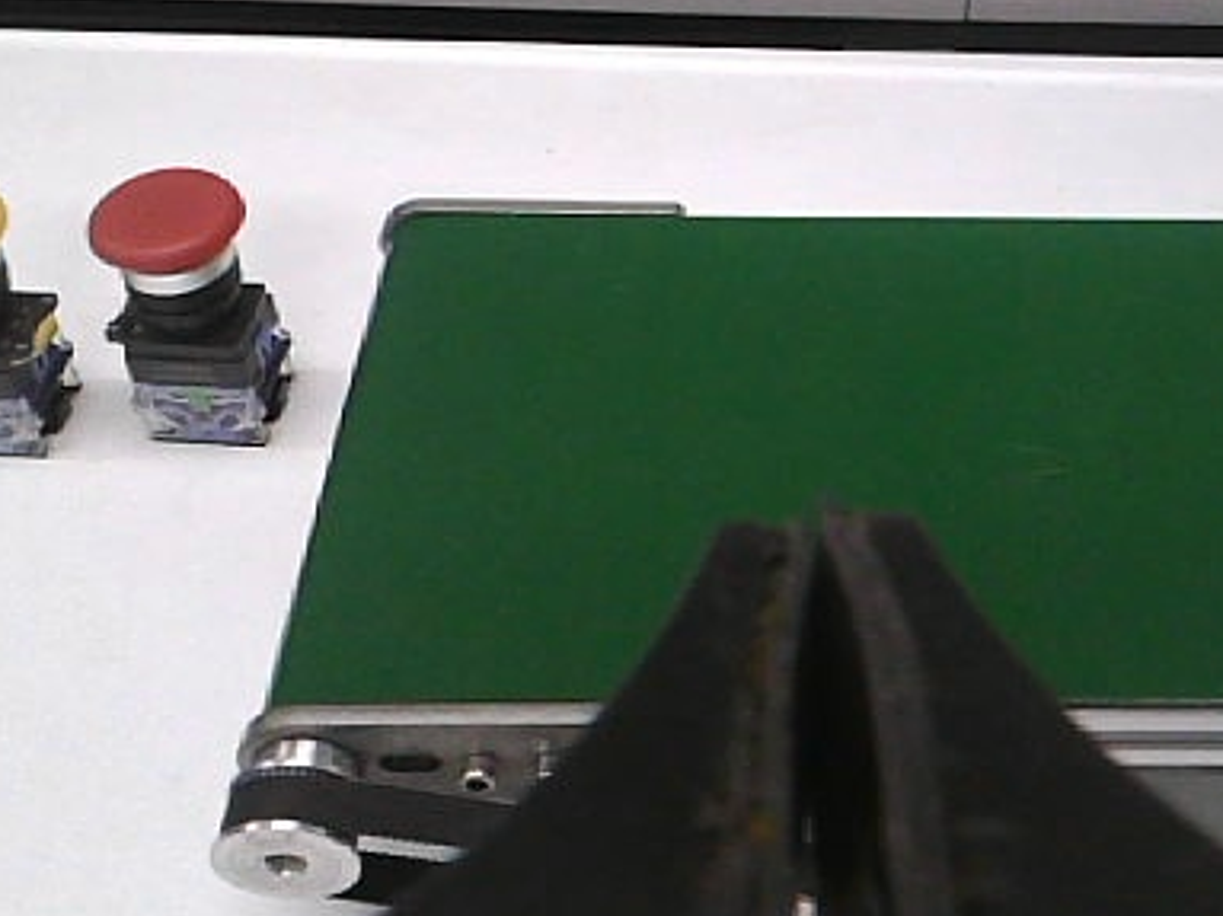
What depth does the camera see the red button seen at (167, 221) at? About 403mm
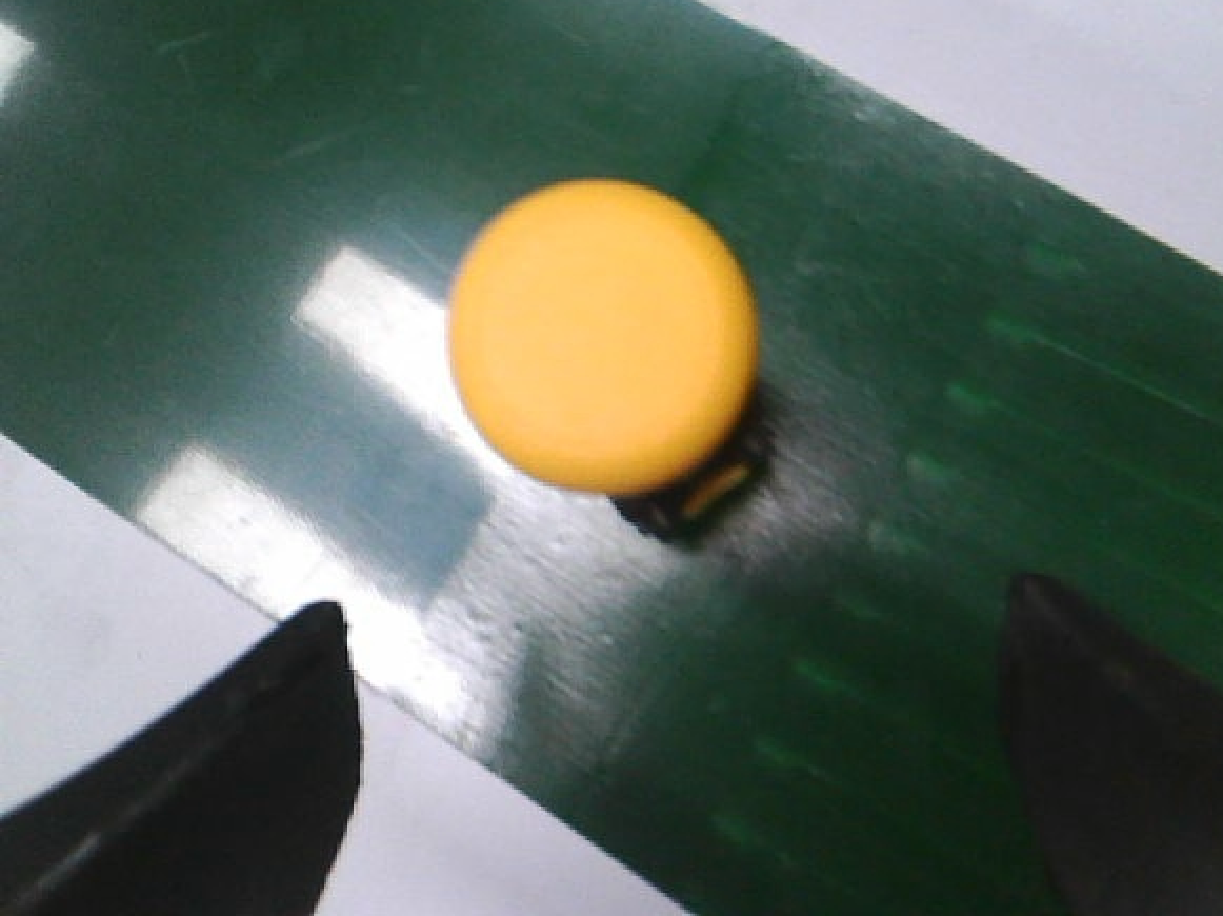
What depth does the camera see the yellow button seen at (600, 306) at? About 130mm
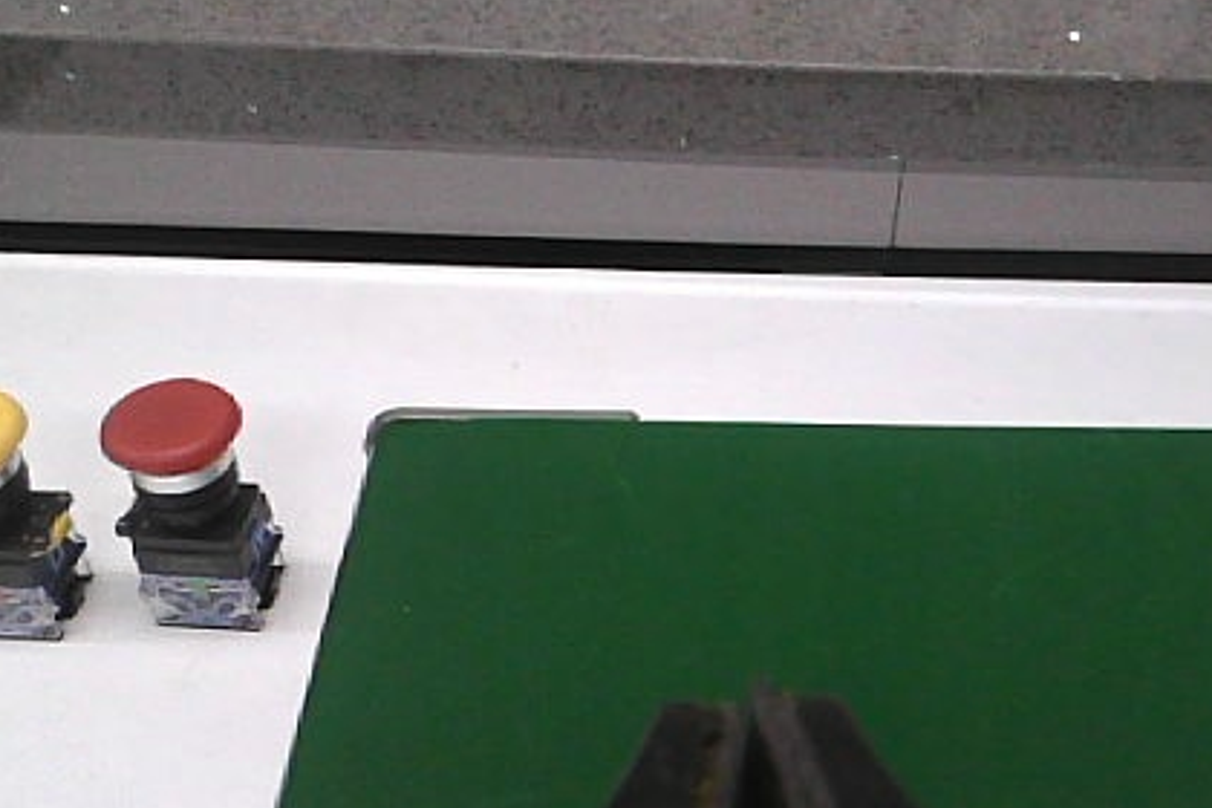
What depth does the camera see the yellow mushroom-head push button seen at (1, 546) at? About 415mm
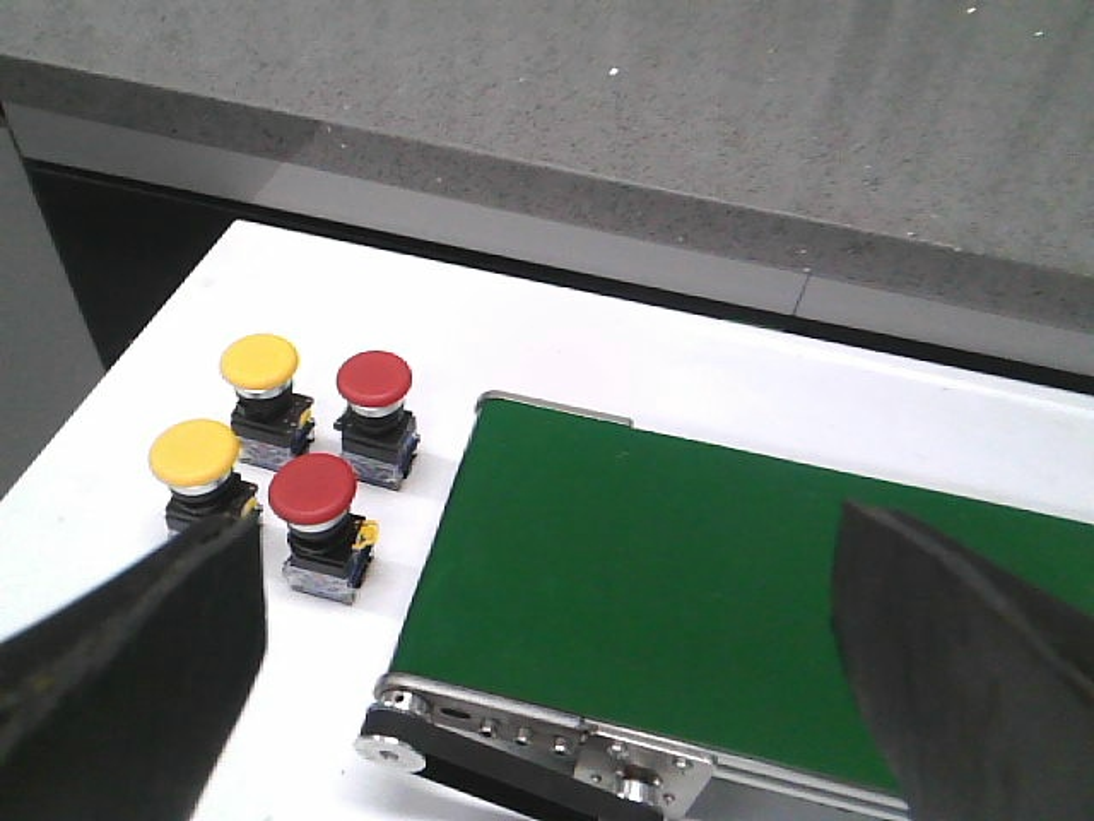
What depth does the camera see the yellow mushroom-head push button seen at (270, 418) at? About 440mm
